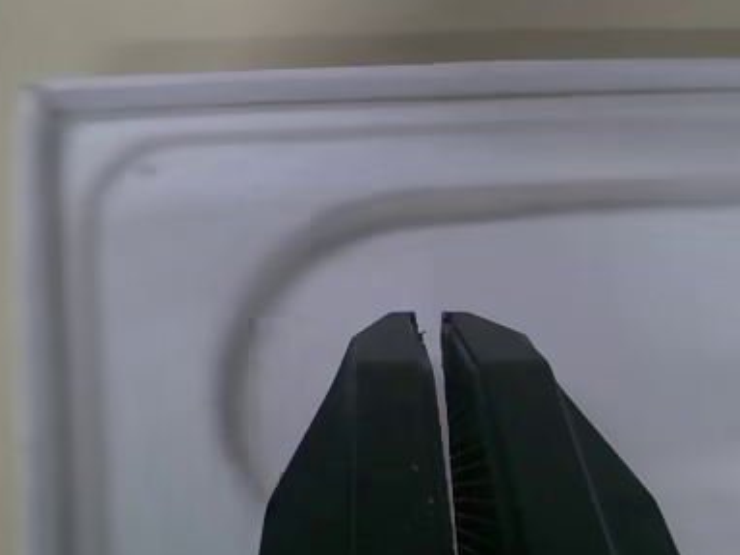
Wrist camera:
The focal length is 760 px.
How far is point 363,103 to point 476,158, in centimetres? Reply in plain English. It's about 2.1 cm.
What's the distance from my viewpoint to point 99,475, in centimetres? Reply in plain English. Looks like 10.0 cm.
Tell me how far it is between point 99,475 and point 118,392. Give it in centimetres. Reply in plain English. Around 1.1 cm, point to point.
